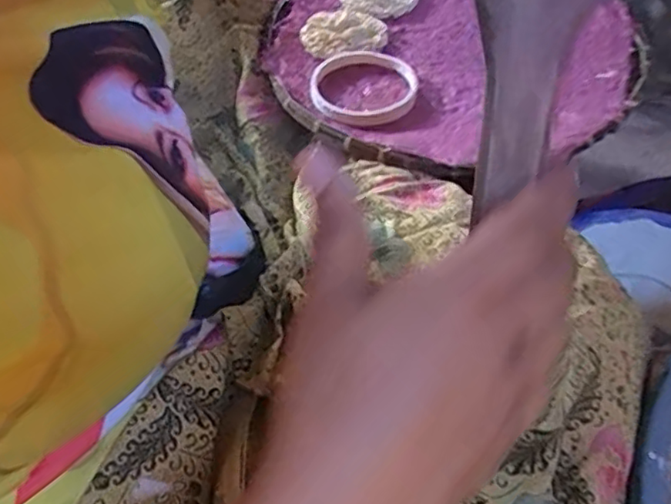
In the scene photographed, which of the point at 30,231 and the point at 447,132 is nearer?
the point at 30,231

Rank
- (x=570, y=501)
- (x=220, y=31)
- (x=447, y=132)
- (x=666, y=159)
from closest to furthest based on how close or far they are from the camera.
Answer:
(x=570, y=501), (x=447, y=132), (x=220, y=31), (x=666, y=159)

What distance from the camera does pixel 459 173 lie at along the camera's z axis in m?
0.446

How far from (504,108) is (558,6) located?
3.5 centimetres

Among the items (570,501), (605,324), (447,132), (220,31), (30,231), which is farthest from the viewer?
(220,31)

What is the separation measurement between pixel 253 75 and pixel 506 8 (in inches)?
14.09

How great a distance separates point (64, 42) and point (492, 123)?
0.166 meters

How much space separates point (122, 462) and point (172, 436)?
0.028 m

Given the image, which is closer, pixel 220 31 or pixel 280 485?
pixel 280 485

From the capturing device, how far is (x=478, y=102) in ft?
1.611

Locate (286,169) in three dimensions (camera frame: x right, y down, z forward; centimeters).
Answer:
(-4.0, -6.8, 50.6)

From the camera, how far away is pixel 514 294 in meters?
0.191

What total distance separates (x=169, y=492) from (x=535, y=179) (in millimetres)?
247

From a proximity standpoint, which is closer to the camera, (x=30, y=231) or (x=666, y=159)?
(x=30, y=231)

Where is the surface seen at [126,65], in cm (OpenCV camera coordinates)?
(-9.8, -8.8, 28.5)

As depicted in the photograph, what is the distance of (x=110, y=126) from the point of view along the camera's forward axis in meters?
0.266

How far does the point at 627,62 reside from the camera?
536mm

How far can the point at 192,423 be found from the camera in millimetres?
334

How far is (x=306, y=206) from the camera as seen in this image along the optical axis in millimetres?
446

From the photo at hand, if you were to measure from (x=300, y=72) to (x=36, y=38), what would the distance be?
1.081 feet

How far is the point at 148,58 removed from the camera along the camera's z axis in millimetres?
302

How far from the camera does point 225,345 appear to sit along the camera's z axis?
35.3 cm

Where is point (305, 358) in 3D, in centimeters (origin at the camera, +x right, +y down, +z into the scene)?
(-0.9, 3.3, 19.0)
